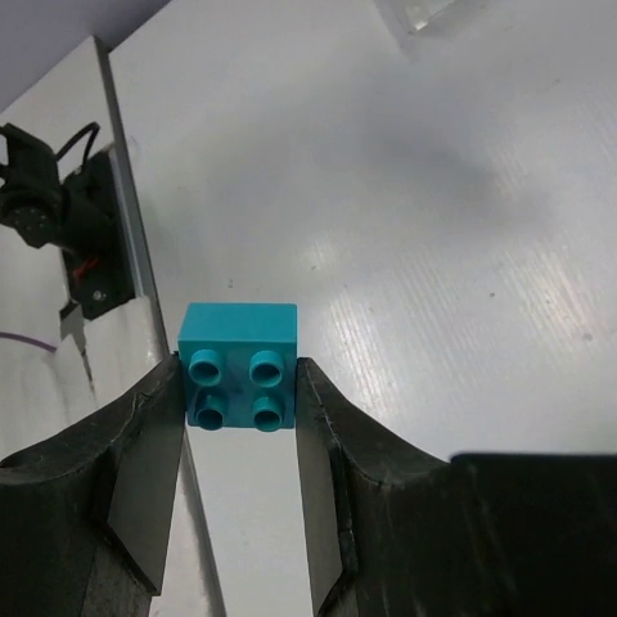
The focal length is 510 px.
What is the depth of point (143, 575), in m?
0.091
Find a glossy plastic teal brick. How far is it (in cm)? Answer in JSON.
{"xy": [238, 347], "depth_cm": 13.2}
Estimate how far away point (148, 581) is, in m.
0.095
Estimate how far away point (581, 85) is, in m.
0.353
